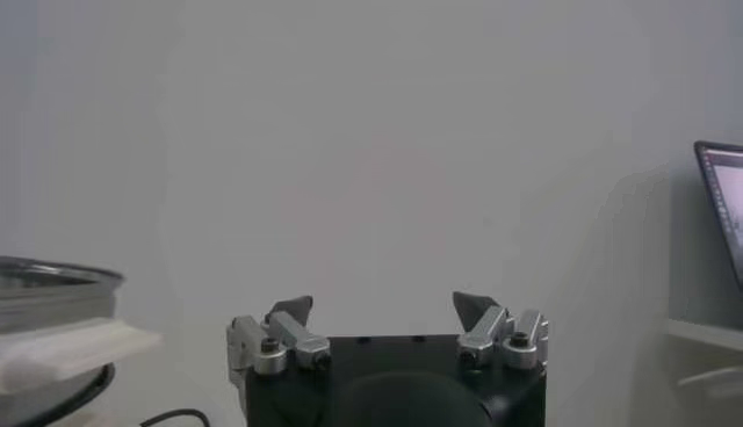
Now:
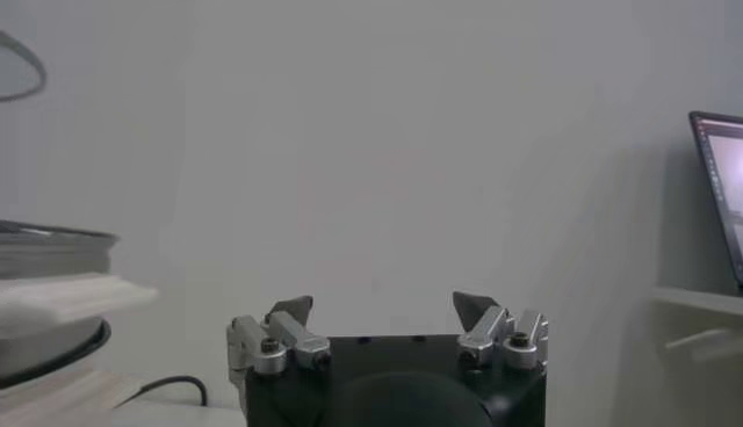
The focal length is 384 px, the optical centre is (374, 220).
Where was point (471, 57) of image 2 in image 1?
[474, 90]
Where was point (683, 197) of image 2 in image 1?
[690, 228]
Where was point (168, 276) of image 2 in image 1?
[174, 307]
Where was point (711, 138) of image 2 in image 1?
[716, 168]
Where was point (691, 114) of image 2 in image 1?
[696, 144]
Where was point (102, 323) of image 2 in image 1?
[106, 366]
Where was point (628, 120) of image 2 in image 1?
[632, 150]
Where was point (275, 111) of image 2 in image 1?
[281, 145]
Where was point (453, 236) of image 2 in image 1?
[457, 267]
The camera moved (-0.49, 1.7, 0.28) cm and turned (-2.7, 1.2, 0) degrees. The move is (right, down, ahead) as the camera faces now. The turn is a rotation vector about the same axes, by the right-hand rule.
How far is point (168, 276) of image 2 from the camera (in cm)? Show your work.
Match in image 1: (174, 307)
Lens distortion: small
Without the rotation = (174, 307) rotated by (2.7, -1.2, 0) degrees = (166, 289)
Parallax in y = 289 - 276 = 13 px
Pixels from centre = 289 - 220 = 69 px
Depth = (focal length · move down - pixels from centre · move ahead) / parallax = (384 · 1.7 - 69 · 0.28) / 13 = (652.8 - 19.32) / 13 = 633.48 / 13 = 48.7 cm
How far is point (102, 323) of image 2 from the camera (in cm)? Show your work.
Match in image 1: (106, 366)
Lens distortion: small
Without the rotation = (106, 366) rotated by (2.7, -1.2, 0) degrees = (98, 348)
Parallax in y = 348 - 323 = 25 px
Pixels from centre = 348 - 220 = 128 px
Depth = (focal length · move down - pixels from centre · move ahead) / parallax = (384 · 1.7 - 128 · 0.28) / 25 = (652.8 - 35.84) / 25 = 616.96 / 25 = 24.7 cm
